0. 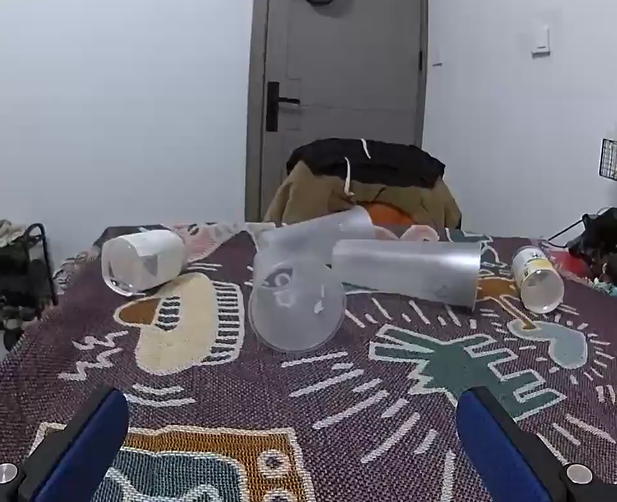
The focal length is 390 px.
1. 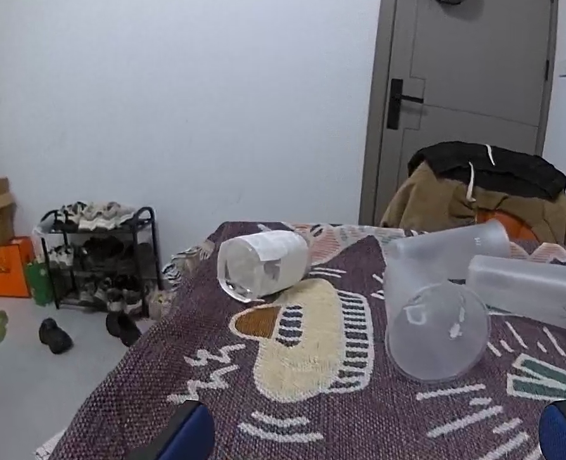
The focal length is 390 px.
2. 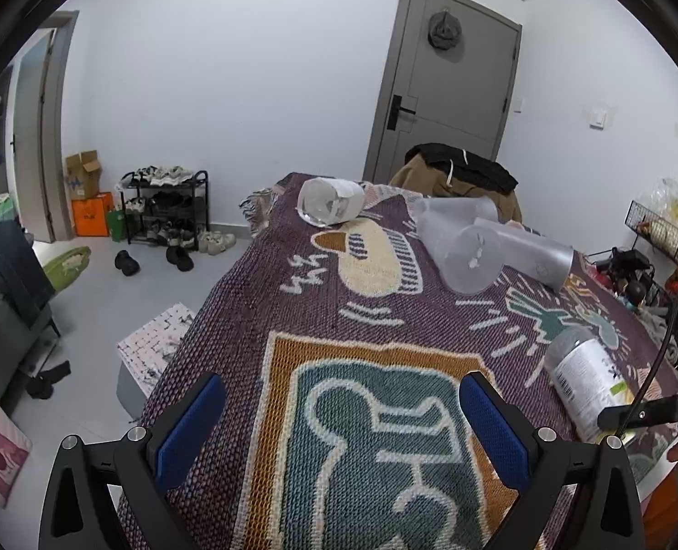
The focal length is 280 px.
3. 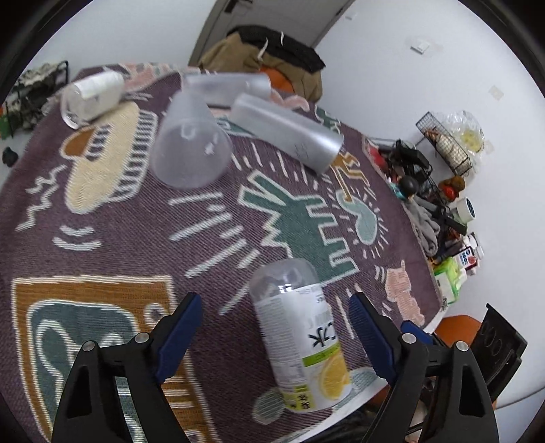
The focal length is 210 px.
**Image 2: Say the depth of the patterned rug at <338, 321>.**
23.7 cm

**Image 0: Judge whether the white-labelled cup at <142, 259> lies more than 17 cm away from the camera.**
yes

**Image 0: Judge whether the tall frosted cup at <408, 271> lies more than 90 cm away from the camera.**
no

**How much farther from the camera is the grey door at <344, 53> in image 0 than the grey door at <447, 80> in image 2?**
35.6 cm

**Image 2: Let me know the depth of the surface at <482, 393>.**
8.6 cm

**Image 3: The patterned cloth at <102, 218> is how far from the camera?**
15.5 cm

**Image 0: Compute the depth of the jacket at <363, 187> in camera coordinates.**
123.4 cm

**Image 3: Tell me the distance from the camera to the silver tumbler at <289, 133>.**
30.5 cm

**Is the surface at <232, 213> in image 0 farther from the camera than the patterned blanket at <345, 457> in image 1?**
yes

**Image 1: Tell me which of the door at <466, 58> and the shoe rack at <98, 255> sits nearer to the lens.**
the door

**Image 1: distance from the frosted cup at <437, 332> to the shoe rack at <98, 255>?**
186.8 cm

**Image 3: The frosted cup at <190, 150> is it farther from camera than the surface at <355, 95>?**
no

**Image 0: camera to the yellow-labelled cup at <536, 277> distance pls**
44.8 cm

